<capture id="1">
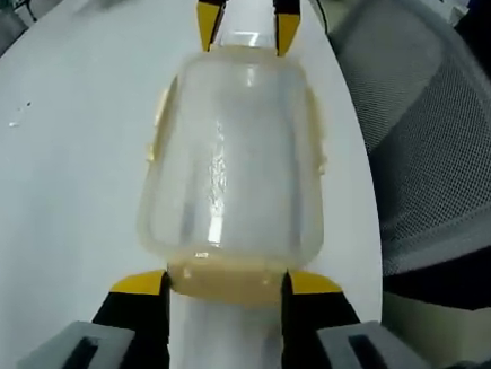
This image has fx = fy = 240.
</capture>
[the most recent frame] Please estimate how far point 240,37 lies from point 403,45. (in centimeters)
28.4cm
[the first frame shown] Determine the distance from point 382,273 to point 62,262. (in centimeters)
35.7cm
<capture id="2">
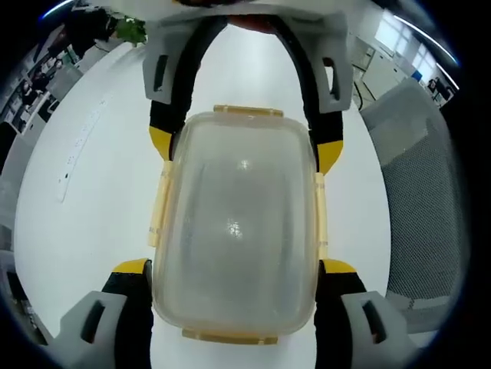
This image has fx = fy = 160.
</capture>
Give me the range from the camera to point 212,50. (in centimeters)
32.2cm
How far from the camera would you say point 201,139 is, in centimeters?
14.0cm
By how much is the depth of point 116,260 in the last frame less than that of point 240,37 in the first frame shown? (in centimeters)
23.7cm
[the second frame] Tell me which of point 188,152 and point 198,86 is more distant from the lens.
point 198,86
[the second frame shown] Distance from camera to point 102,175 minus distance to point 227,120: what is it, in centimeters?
4.1cm
